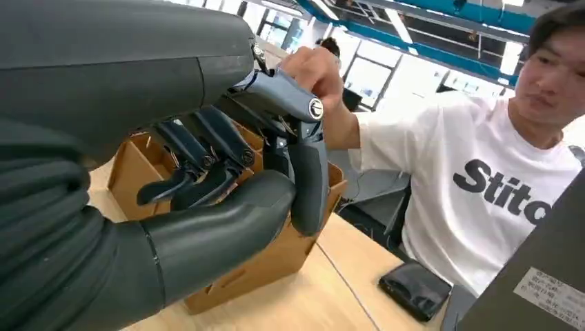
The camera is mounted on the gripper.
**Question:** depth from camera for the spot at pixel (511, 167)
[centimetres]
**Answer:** That's 57.2 centimetres.

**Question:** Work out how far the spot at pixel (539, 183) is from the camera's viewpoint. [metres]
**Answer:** About 0.559 metres from the camera.

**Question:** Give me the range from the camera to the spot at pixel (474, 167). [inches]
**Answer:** The camera is 23.3 inches from the spot at pixel (474, 167).

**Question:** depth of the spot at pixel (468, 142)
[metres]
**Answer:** About 0.594 metres from the camera.

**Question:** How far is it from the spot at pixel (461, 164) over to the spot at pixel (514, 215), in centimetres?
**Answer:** I'd say 13.6 centimetres.

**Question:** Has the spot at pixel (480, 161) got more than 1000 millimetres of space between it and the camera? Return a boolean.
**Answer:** false

